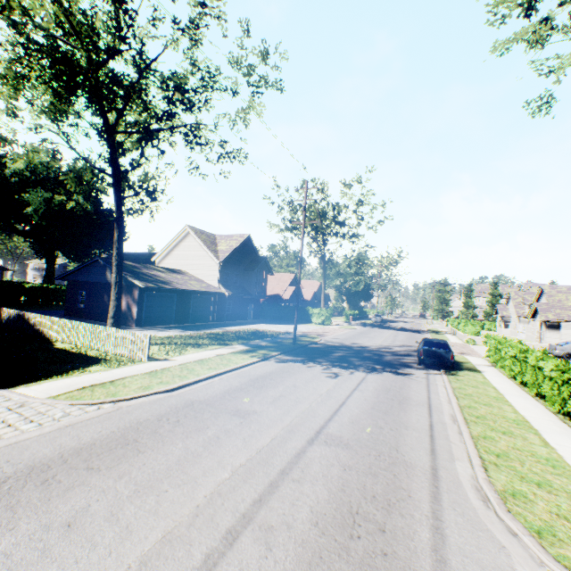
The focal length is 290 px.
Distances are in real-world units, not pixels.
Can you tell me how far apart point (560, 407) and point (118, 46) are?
23.0 m

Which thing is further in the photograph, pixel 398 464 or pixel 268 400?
pixel 268 400

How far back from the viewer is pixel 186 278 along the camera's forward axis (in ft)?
102

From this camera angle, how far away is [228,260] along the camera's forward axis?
34.4 metres

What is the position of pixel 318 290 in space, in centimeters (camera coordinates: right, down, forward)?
(769, 113, 6562)

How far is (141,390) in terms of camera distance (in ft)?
30.5

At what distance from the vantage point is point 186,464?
224 inches

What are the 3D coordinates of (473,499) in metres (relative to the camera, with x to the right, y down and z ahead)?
(3.52, 4.00, 5.35)

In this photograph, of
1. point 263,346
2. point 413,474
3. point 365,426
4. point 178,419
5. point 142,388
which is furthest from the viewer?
point 263,346

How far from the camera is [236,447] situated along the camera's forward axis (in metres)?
6.47

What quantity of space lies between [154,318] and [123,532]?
2318 cm

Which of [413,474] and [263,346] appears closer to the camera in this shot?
[413,474]

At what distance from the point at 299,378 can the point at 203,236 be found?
2734 centimetres

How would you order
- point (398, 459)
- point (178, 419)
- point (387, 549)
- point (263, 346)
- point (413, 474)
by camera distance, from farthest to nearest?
point (263, 346), point (178, 419), point (398, 459), point (413, 474), point (387, 549)

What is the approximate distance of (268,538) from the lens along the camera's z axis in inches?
161

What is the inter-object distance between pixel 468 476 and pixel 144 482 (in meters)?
6.53

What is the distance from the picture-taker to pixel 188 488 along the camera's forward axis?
501cm

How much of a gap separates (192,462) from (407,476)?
4.42 m

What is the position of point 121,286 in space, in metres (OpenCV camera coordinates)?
(-9.50, 0.08, 16.56)

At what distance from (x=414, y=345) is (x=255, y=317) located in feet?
71.4

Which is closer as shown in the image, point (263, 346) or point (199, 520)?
point (199, 520)

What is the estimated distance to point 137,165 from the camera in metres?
21.7

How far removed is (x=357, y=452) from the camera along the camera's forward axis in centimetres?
669
